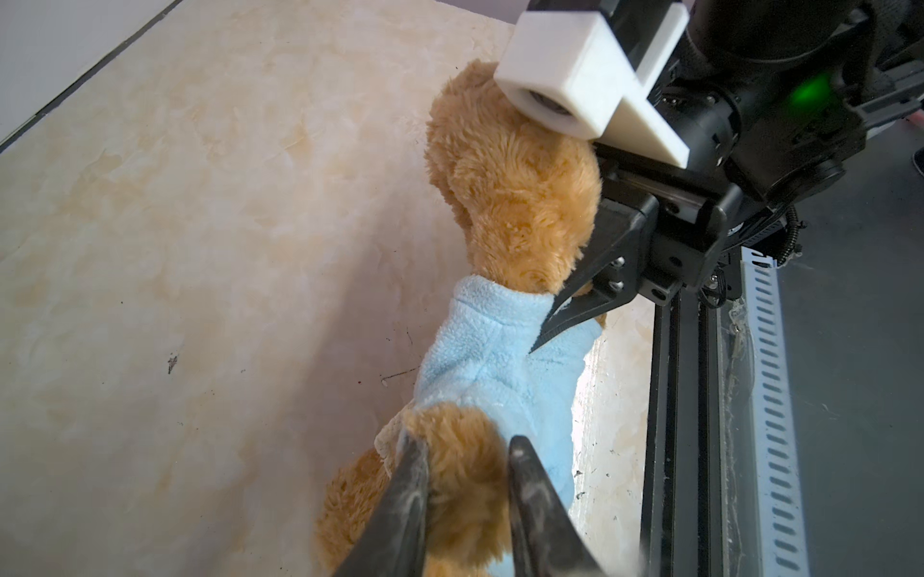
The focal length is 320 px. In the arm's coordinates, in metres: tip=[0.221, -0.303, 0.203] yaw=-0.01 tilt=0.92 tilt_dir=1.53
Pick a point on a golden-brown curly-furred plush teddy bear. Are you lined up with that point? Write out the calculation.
Golden-brown curly-furred plush teddy bear: at (515, 175)
Where the gripper would land, going straight down: (464, 461)
Gap right in the picture ≈ 0.019 m
Gap up in the picture ≈ 0.089 m
Picture right, in the arm's axes = (cos(yaw), sin(yaw)) = (cos(-0.01), sin(-0.01)) = (1.000, -0.010)
Picture up, in the arm's axes = (-sin(yaw), cos(yaw)) = (0.010, 1.000)
Move = gap right × picture right + gap up × picture up = 0.019 × (1.000, -0.010) + 0.089 × (0.010, 1.000) = (0.020, 0.089) m
Goal = tip + move = (0.221, -0.303) + (0.020, 0.089) = (0.241, -0.214) m
Distance to move = √(0.020² + 0.089²) = 0.091 m
Lined up (within 0.02 m)? 0.091 ≥ 0.02, so no
